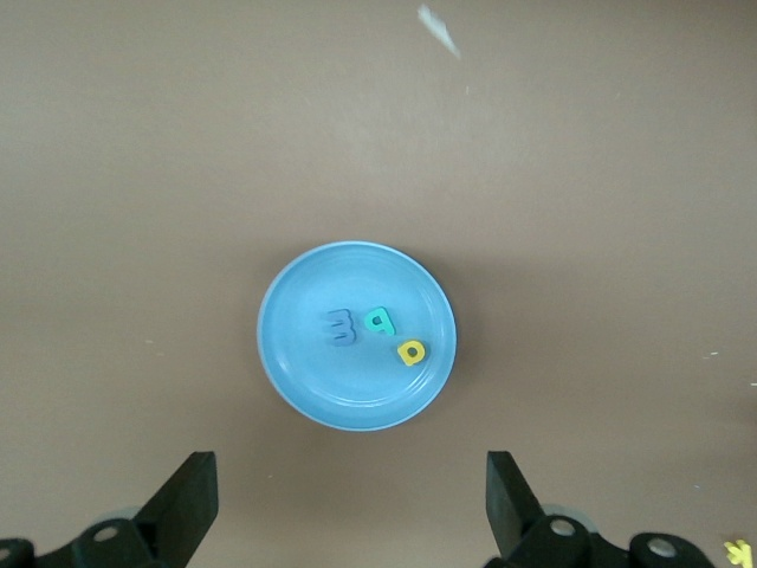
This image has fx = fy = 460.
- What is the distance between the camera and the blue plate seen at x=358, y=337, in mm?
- About 470 mm
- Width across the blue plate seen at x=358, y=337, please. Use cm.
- About 19.6 cm
